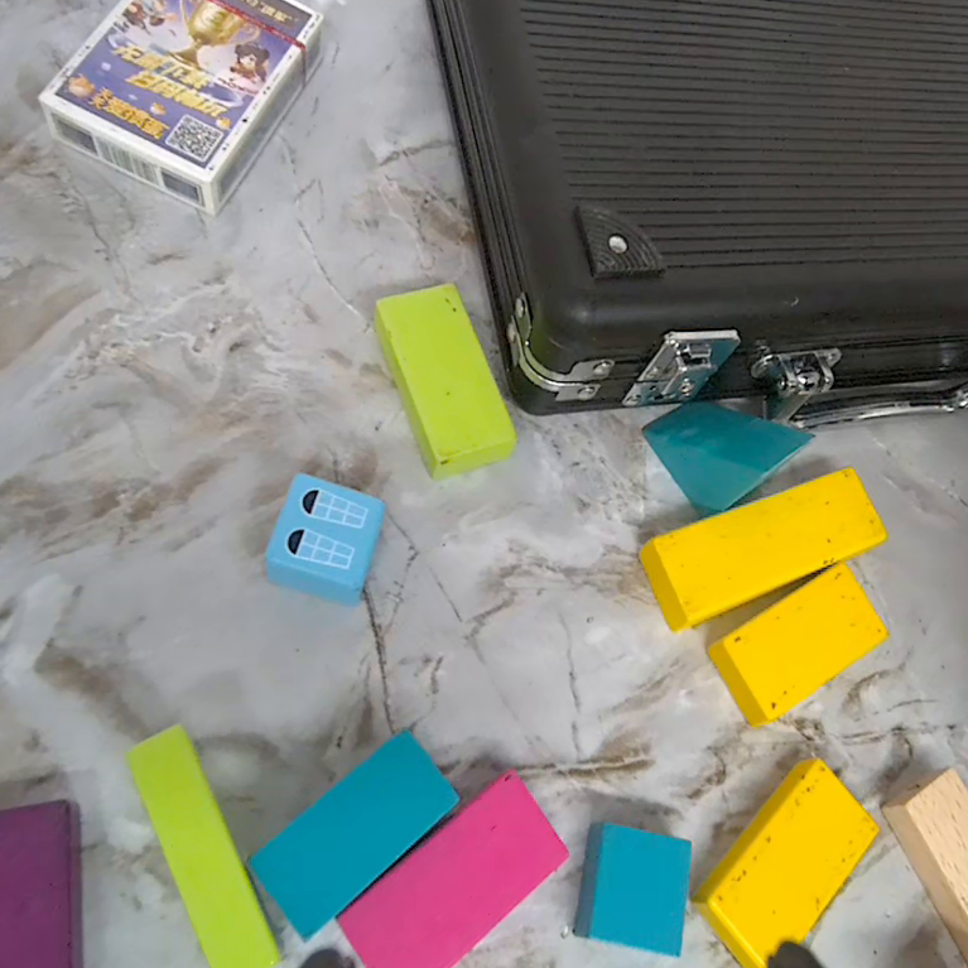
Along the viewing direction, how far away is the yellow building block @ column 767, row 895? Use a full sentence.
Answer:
The camera sees the yellow building block @ column 767, row 895 at a depth of 25.5 cm.
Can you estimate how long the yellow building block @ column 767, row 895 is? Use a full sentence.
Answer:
Based on the photo, the length of the yellow building block @ column 767, row 895 is estimated at 6.0 cm.
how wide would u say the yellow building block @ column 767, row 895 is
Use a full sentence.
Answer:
In reality, the yellow building block @ column 767, row 895 is 3.3 cm wide.
